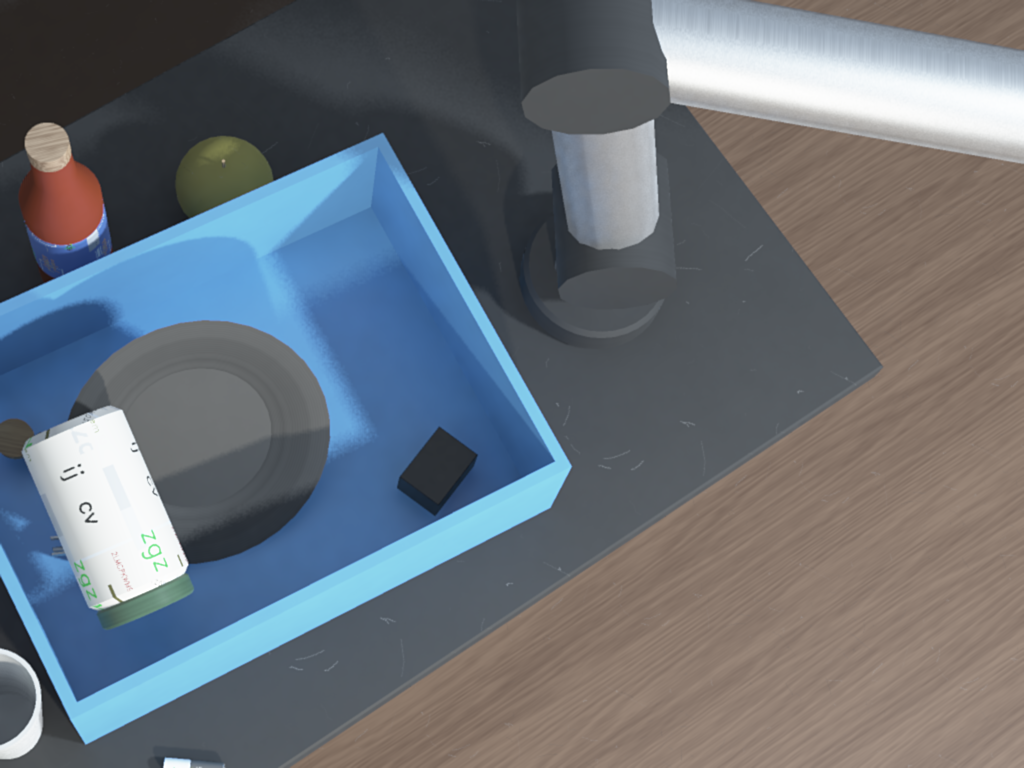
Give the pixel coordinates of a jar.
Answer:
(108, 516)

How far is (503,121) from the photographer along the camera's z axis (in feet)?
5.547

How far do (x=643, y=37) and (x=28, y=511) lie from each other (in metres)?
0.643

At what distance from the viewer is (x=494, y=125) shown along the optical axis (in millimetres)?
1688

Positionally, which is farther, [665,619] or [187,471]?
[665,619]

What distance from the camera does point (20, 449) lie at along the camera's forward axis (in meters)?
1.517

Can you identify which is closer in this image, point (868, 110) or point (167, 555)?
point (868, 110)

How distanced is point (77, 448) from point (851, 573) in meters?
1.374

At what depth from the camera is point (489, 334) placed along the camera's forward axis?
4.925 feet

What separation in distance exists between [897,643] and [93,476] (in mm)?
1390

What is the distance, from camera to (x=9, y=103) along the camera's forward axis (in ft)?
6.586

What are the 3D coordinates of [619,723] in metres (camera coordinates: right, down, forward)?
(0.131, 0.414, 2.437)

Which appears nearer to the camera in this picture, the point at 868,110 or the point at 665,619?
the point at 868,110

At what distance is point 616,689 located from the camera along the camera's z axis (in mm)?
2450

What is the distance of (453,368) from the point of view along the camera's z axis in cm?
161.3

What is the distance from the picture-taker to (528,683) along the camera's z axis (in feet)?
8.004

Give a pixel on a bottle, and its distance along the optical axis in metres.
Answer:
(61, 206), 1.446 metres

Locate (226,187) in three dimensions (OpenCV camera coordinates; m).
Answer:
(-0.224, -0.154, 1.568)

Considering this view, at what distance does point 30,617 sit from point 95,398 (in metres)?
0.167
